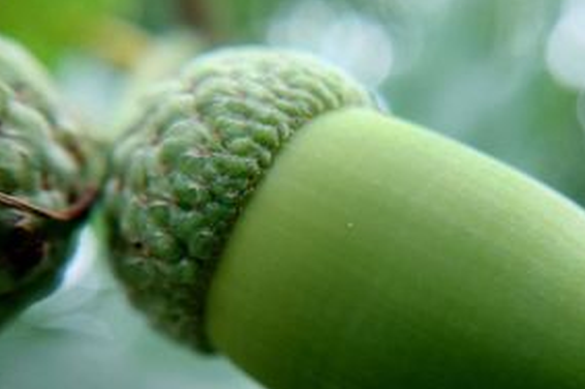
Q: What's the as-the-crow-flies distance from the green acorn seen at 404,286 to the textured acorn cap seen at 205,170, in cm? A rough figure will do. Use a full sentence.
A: The distance of the green acorn seen at 404,286 from the textured acorn cap seen at 205,170 is about 1 centimeter.
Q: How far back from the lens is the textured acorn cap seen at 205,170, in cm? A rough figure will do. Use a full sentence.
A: The camera sees the textured acorn cap seen at 205,170 at a depth of 6 centimeters.
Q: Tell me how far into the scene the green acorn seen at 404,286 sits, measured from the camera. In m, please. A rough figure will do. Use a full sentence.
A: The distance between the lens and the green acorn seen at 404,286 is 0.06 meters.
